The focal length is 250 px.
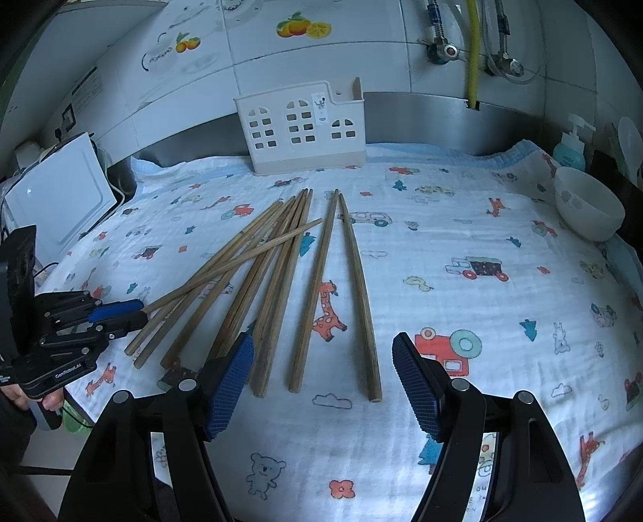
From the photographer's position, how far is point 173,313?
190 millimetres

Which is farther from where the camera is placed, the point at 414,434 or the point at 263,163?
the point at 263,163

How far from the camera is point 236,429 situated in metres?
0.117

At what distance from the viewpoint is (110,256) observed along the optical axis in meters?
0.293

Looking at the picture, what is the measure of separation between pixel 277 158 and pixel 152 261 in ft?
0.794

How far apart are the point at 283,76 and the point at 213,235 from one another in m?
0.341

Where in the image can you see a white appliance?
(56, 197)

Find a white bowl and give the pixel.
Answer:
(589, 205)

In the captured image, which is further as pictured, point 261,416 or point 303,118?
point 303,118

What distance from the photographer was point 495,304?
0.491 ft

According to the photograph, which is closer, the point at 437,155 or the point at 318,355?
the point at 318,355

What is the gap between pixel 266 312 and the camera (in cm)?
17.4

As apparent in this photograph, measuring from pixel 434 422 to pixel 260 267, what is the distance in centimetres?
18.0

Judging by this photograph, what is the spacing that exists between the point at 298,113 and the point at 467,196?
0.257 meters

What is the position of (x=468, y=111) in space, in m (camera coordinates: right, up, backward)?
(0.275, 0.301, -0.325)

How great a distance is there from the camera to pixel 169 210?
1.172ft

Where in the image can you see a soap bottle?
[571, 147]

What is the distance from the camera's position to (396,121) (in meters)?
0.373

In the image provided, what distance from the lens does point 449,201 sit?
25.5cm

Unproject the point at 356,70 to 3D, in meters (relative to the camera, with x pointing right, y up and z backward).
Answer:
(0.064, 0.366, -0.333)
